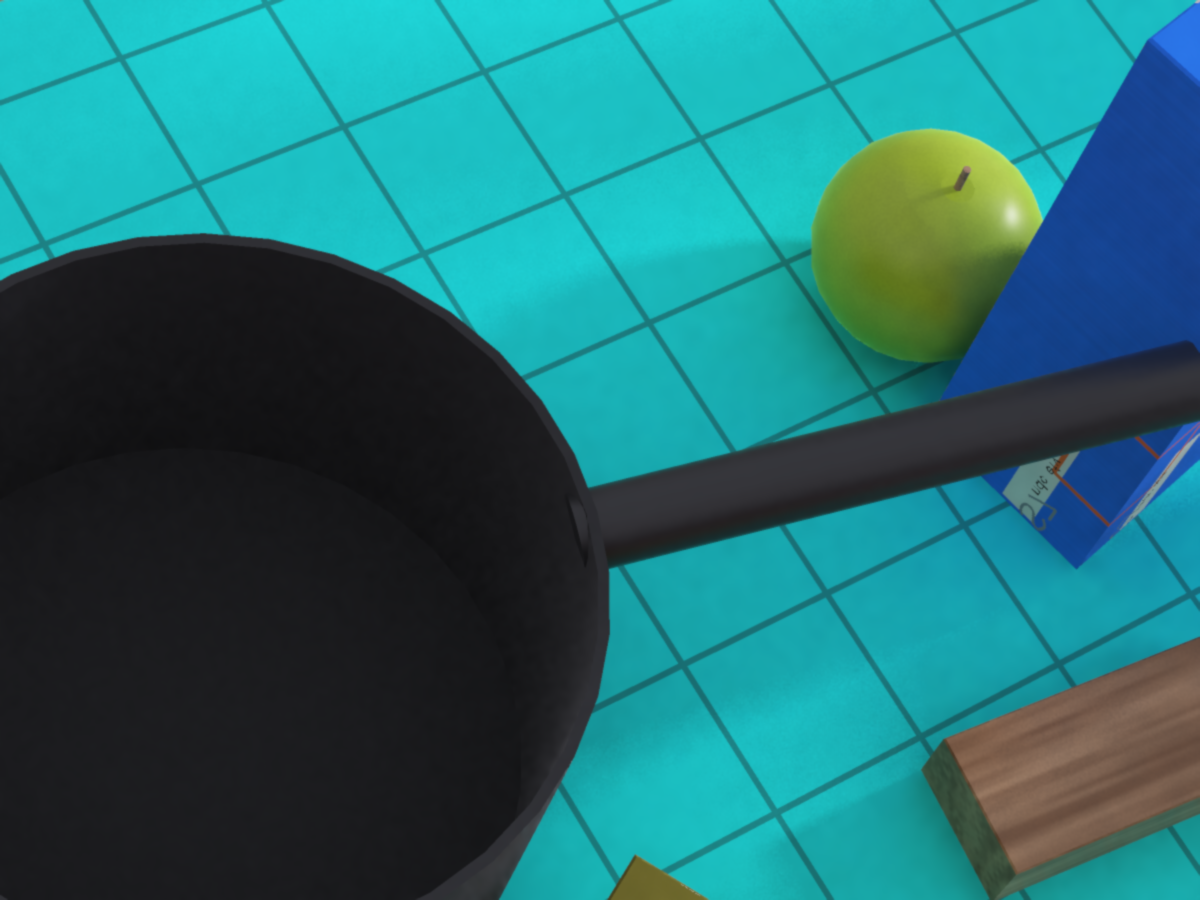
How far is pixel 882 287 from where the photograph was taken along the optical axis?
0.874 m

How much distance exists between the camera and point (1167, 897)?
85.0 cm

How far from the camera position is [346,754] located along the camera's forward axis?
82.1 cm

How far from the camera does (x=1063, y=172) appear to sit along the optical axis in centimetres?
96.7

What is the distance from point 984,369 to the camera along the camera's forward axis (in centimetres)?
87.0

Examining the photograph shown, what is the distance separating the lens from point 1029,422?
0.757 m

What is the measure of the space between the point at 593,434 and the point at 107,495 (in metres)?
0.150

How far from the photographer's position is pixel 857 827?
0.843 metres

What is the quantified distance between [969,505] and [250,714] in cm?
23.6

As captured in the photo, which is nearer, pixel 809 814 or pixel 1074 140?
pixel 809 814

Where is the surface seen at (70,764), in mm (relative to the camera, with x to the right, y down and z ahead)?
(-148, 88, 806)

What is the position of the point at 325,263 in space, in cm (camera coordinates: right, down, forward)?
(-7.3, -5.0, 76.7)

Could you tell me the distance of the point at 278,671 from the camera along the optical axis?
2.721 feet

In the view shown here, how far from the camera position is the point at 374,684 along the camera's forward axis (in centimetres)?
83.3

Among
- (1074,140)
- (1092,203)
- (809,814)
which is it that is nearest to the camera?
(1092,203)

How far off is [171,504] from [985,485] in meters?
0.253

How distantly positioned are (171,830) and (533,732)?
104 millimetres

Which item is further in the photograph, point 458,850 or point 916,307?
point 916,307

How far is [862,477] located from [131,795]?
0.735 feet

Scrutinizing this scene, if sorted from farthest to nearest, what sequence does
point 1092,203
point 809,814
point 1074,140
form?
1. point 1074,140
2. point 809,814
3. point 1092,203

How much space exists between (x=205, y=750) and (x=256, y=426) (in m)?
0.097

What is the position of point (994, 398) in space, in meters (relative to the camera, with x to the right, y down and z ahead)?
(0.104, -0.014, 0.760)
